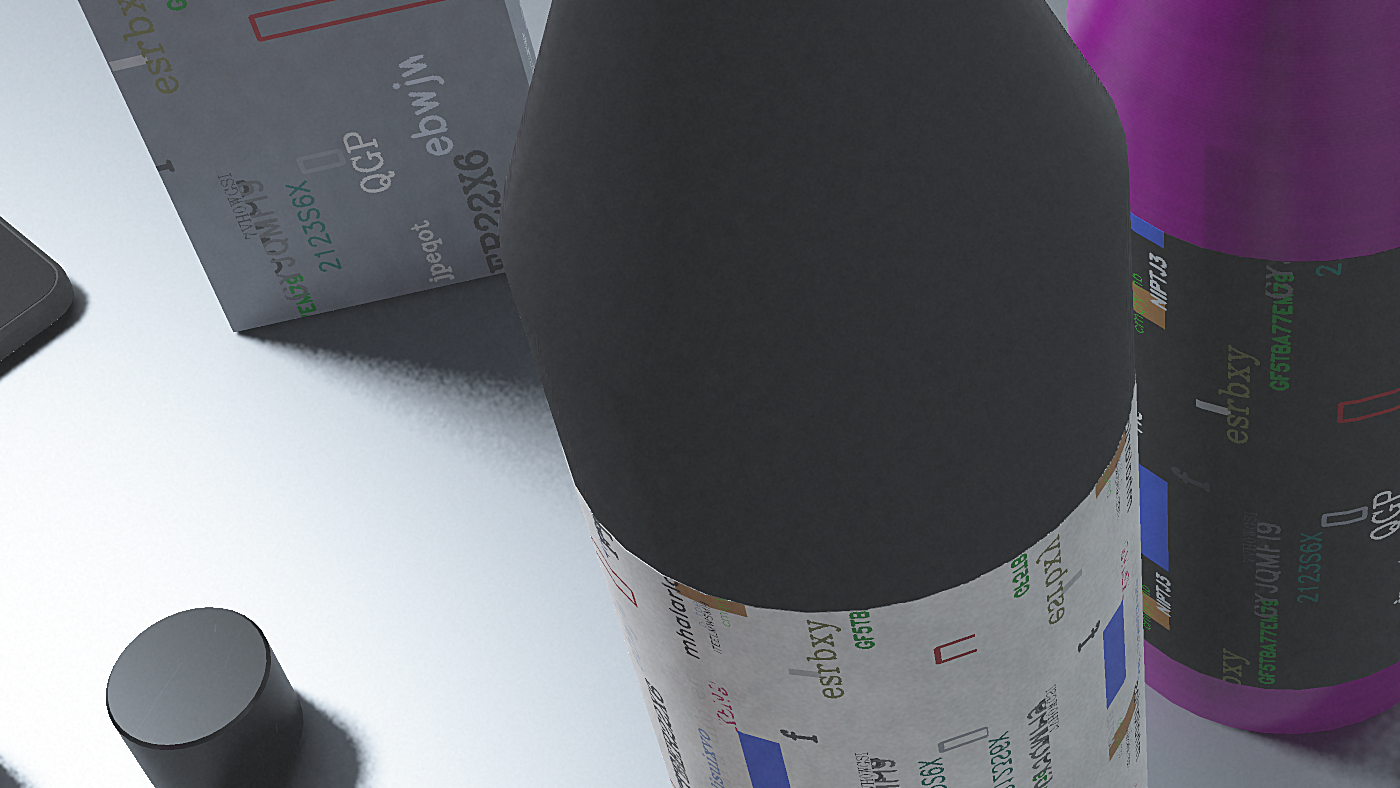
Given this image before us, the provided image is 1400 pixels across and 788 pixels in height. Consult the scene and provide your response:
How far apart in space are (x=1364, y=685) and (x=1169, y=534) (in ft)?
0.176

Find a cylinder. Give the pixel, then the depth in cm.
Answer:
(205, 702), 44.0 cm

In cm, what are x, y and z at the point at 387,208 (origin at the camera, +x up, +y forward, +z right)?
(4.2, 51.7, -7.1)

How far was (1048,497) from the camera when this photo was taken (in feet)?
0.891

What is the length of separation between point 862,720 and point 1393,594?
0.471 feet

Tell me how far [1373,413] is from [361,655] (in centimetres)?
21.7

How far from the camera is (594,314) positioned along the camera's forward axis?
25.3 centimetres

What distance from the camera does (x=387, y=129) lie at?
0.500m

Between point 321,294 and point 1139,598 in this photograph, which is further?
point 321,294

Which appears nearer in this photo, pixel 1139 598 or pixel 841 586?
pixel 841 586

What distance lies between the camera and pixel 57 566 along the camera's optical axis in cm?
50.0

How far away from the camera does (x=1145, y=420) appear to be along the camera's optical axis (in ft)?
1.230

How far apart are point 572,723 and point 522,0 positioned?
232 mm

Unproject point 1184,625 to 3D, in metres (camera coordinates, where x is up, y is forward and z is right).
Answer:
(-0.042, 0.410, 0.088)

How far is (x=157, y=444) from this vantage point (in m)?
0.520

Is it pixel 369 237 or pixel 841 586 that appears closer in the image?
pixel 841 586

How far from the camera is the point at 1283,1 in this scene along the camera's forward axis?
30.7 centimetres

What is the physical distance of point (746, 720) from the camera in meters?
0.299
